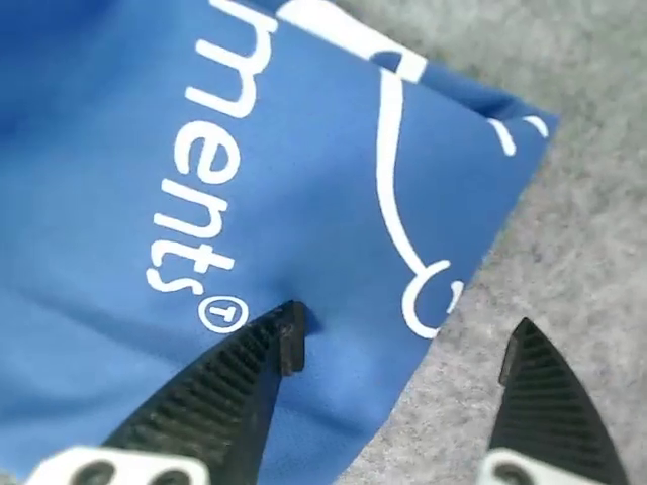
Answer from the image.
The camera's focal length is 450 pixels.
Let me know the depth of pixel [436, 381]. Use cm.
~15.7cm
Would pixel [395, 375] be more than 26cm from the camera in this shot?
Nope
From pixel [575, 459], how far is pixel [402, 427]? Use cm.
~10.1cm
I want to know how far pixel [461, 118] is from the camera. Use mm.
~109mm
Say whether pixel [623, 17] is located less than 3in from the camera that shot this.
Nope
